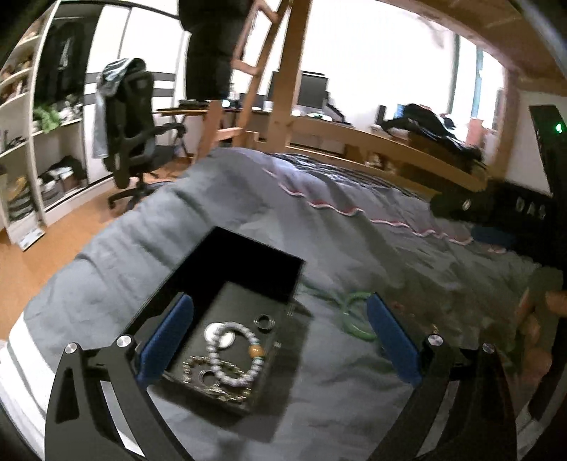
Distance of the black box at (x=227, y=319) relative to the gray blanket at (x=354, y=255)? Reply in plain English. Measured point to point, the gray blanket at (x=354, y=255) and the black box at (x=227, y=319) are 23.3cm apart.
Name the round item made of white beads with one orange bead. beaded bracelet
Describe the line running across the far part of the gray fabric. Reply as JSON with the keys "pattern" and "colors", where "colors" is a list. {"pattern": "striped or twisted cord-like line", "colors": ["red", "white"]}
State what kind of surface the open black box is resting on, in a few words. a bed with a gray cover
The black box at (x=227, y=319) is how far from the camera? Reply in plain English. Relative to the camera, the black box at (x=227, y=319) sits at a depth of 23.2cm.
